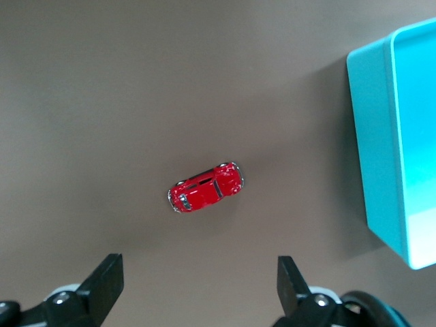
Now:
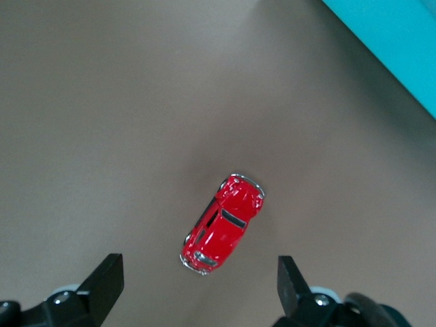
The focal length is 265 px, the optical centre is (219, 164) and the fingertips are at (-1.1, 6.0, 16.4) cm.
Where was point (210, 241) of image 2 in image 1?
[194, 194]
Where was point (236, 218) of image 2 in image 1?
[219, 190]
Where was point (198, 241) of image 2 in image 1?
[187, 189]
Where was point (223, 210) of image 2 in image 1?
[215, 180]
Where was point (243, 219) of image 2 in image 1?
[222, 193]
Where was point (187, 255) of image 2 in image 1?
[174, 193]
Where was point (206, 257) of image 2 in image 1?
[186, 201]
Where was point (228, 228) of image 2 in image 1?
[209, 193]
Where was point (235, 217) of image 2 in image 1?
[219, 189]
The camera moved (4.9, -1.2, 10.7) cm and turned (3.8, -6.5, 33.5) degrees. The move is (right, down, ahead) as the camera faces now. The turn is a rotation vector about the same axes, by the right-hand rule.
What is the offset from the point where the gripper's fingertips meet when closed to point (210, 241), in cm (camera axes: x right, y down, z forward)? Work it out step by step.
Same point in image 1: (194, 194)
Lens distortion: small
With the camera's turn undone = (194, 194) rotated by (-3.8, 6.5, -33.5) degrees = (248, 211)
Shift in x = 248 - 210 = 38 px
Pixels from centre = 248 - 219 = 29 px
Depth = (focal length × move right - pixels from centre × move ahead) / shift = (265 × 4.9 - 29 × 10.7) / 38 = (1298.5 - 310.3) / 38 = 988.2 / 38 = 26.0 cm
Right of the camera = (x - centre x) × depth / focal length = (210 - 219) × 26.0 / 265 = -0.9 cm
Down from the camera = (y - centre y) × depth / focal length = (241 - 164) × 26.0 / 265 = 7.6 cm
Offset = (right, down, depth) - fingertips = (-0.9, 7.6, 26.0) - (-1.1, 6.0, 16.4) = (0.2, 1.6, 9.6) cm
Between the fingers? no
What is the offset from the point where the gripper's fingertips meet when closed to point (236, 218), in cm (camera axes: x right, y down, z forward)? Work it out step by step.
Same point in image 1: (219, 190)
Lens distortion: small
With the camera's turn undone = (219, 190) rotated by (-3.8, 6.5, -33.5) degrees = (267, 194)
Shift in x = 267 - 236 = 31 px
Pixels from centre = 267 - 219 = 48 px
Depth = (focal length × move right - pixels from centre × move ahead) / shift = (265 × 4.9 - 48 × 10.7) / 31 = (1298.5 - 513.6) / 31 = 784.9 / 31 = 25.3 cm
Right of the camera = (x - centre x) × depth / focal length = (236 - 219) × 25.3 / 265 = 1.6 cm
Down from the camera = (y - centre y) × depth / focal length = (218 - 164) × 25.3 / 265 = 5.2 cm
Offset = (right, down, depth) - fingertips = (1.6, 5.2, 25.3) - (-1.1, 6.0, 16.4) = (2.7, -0.8, 8.9) cm
Between the fingers? no
